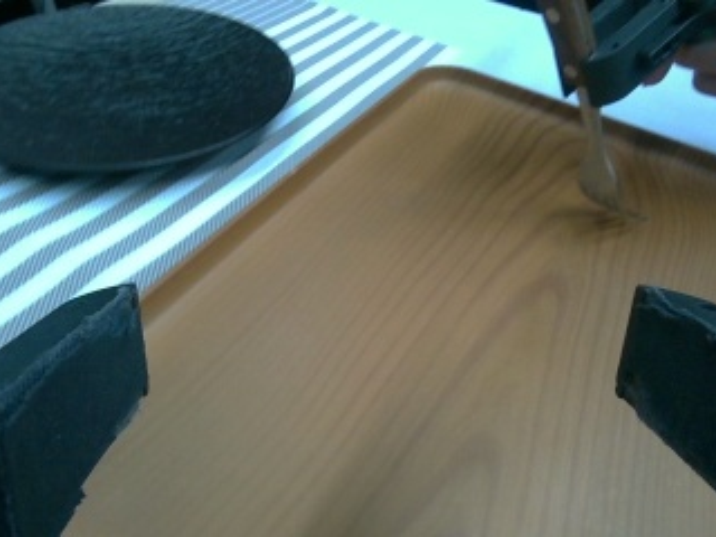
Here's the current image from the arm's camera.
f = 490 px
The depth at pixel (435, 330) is 0.212 m.
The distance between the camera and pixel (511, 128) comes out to 0.335 m.
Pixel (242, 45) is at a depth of 0.344 m.
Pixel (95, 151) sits 0.250 m from the camera.
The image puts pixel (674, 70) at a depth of 0.435 m.
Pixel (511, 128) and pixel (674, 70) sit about 0.215 m from each other.
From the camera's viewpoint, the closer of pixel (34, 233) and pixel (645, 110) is pixel (34, 233).
